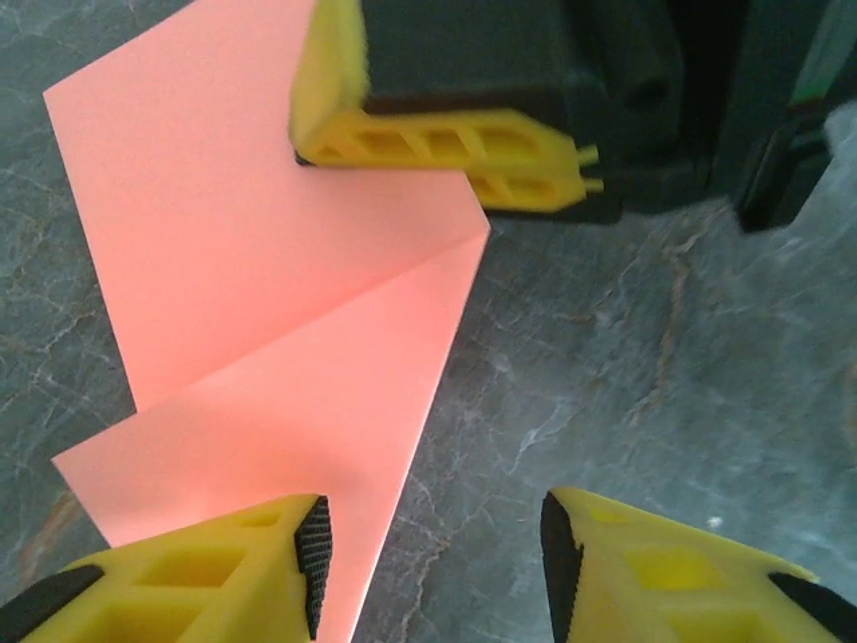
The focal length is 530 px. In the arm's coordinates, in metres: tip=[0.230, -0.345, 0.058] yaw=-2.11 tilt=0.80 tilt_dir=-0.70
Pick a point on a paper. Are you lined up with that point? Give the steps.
Paper: pixel (284, 298)
Where the gripper would land if lowered straight down: (402, 514)
Offset right in the picture ≈ -0.030 m
Offset up in the picture ≈ 0.045 m
Picture right, in the arm's axes = (cos(yaw), sin(yaw)) = (cos(-2.11), sin(-2.11)) = (-0.513, -0.858)
Picture up, in the arm's axes = (-sin(yaw), cos(yaw)) = (0.858, -0.513)
Move = offset right * picture right + offset up * picture up = -0.030 * (-0.513, -0.858) + 0.045 * (0.858, -0.513) = (0.054, 0.003) m
Target = tip + move = (0.230, -0.345) + (0.054, 0.003) = (0.284, -0.342) m
Distance to move = sqrt(0.054^2 + 0.003^2) = 0.054 m
Lined up (within 0.02 m)? 0.054 >= 0.02, so no
